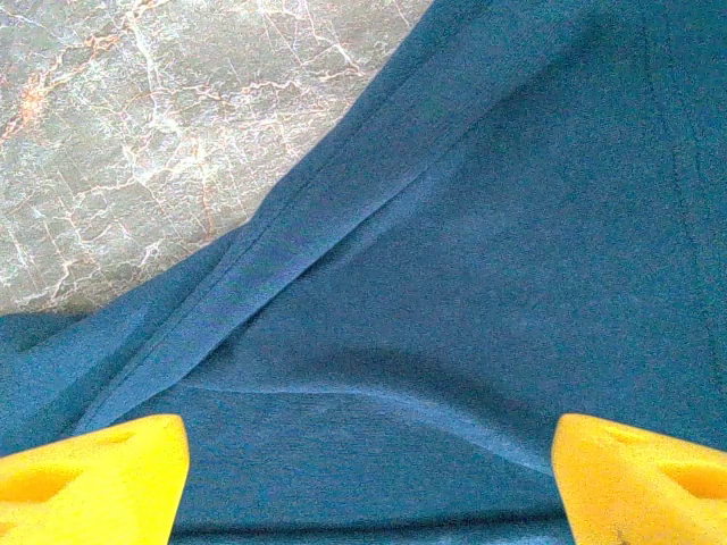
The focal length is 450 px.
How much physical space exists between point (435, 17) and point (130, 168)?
137 mm

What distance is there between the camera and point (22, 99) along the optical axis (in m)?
0.194

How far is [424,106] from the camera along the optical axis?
0.156 meters

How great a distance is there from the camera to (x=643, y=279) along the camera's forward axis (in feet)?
0.492

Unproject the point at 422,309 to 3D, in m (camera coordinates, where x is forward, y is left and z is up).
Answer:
(0.169, -0.020, -0.015)

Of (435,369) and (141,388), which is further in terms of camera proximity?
(141,388)

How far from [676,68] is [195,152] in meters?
0.173

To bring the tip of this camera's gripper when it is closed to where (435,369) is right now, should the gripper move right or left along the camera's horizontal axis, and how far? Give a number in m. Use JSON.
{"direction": "right", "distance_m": 0.026}

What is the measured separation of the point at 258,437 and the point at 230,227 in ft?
0.304

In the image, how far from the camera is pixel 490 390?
0.168 m

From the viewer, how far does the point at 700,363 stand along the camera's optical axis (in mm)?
150

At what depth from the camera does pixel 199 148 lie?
17.9cm

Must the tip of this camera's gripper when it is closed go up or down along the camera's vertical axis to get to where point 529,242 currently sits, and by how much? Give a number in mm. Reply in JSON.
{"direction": "up", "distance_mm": 45}

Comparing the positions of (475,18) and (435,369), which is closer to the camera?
(475,18)

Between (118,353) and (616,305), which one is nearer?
(616,305)

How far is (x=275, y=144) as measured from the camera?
0.172 metres

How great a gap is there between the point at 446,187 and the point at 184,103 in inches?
4.34

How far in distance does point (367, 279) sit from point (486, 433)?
7.5 cm

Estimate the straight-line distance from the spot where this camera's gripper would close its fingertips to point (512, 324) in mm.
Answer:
88

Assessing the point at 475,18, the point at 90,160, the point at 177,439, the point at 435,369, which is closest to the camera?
the point at 177,439

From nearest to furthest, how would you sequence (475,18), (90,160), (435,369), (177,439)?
(177,439), (475,18), (435,369), (90,160)

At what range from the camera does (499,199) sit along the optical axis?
157mm

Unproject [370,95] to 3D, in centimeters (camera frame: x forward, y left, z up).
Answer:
(15.8, -0.1, 6.2)

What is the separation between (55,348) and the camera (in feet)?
0.618

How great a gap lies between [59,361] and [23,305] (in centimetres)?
4.8

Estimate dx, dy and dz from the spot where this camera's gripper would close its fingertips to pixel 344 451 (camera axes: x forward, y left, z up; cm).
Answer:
(9.3, 1.0, -4.2)

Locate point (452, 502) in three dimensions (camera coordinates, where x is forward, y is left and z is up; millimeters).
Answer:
(178, -34, -95)
